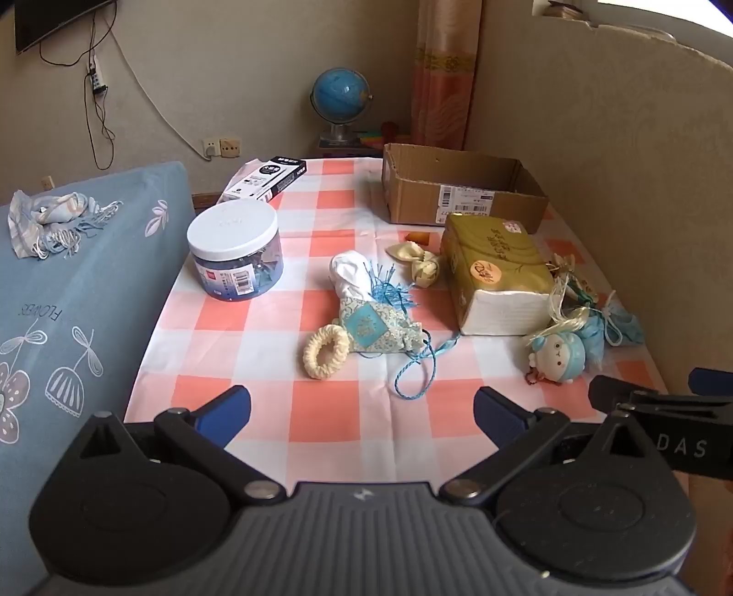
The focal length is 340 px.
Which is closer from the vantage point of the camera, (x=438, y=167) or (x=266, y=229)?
(x=266, y=229)

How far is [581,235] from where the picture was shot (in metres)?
0.46

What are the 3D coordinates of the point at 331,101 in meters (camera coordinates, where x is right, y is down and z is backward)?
(-0.106, -0.709, -1.012)

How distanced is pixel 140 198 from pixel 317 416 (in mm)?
756

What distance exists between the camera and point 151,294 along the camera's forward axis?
0.75 metres

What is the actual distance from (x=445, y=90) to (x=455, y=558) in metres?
1.04

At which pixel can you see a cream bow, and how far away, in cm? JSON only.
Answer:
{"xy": [419, 264], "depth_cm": 35.8}

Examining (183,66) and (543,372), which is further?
(183,66)

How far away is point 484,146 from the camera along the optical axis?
0.82m

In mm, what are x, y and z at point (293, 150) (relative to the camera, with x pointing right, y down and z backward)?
(-294, -671, -1320)

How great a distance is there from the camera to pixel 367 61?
1066 millimetres

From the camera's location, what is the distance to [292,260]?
396 millimetres

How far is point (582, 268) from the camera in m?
0.41

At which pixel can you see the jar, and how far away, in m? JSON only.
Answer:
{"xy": [235, 251], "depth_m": 0.304}

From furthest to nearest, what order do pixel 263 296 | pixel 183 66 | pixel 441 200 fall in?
pixel 183 66, pixel 441 200, pixel 263 296

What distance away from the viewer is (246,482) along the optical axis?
2.41 inches

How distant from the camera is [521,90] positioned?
0.58 meters

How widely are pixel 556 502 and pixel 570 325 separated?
279mm

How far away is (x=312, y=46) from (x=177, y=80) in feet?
1.86
